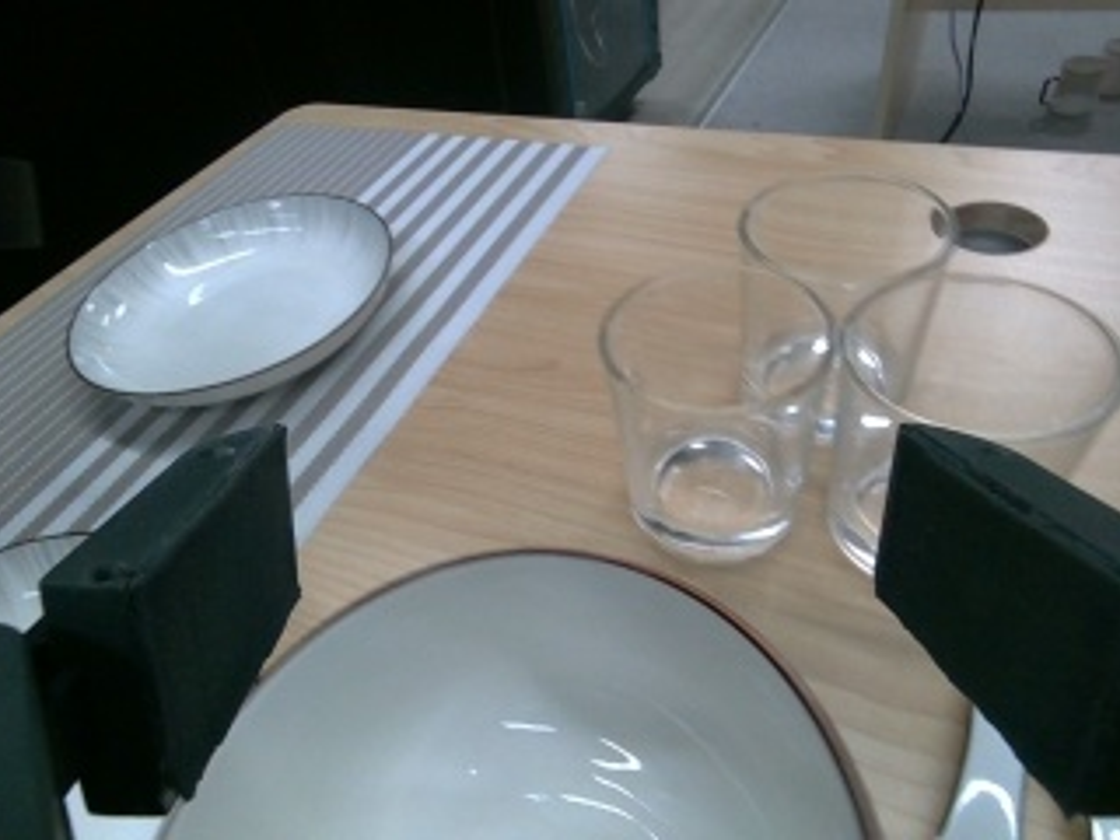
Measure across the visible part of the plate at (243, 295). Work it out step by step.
Physical size ≈ 17.5 cm
Opposite edges: (74, 367), (389, 241)
Apparent size = √((389 − 74)² + (367 − 241)²) = 339 px
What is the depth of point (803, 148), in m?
0.473
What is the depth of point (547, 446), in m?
0.332
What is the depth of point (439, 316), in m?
0.413
